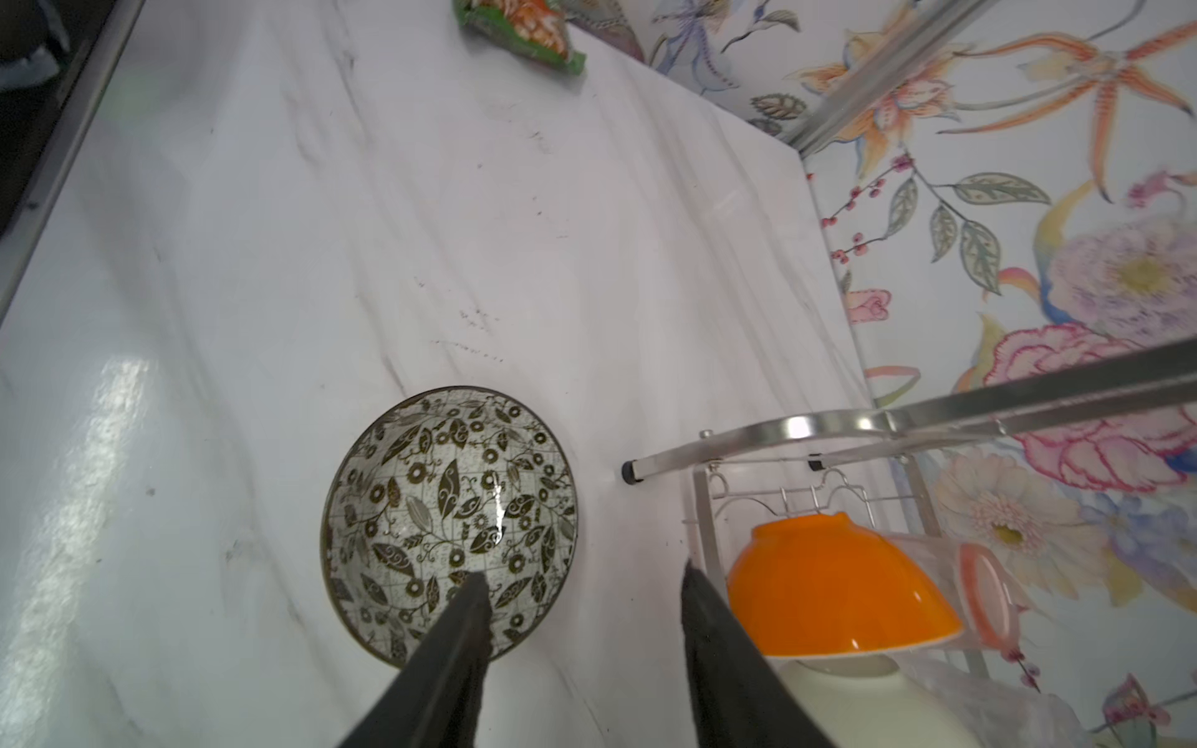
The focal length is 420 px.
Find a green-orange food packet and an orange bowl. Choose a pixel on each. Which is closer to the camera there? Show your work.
Green-orange food packet: pixel (517, 27), depth ≈ 37.9 cm
Orange bowl: pixel (829, 593), depth ≈ 19.6 cm
Compare the depths: 19.6 < 37.9
Answer: orange bowl
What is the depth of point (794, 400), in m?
0.444
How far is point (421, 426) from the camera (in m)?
0.223
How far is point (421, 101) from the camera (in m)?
0.334
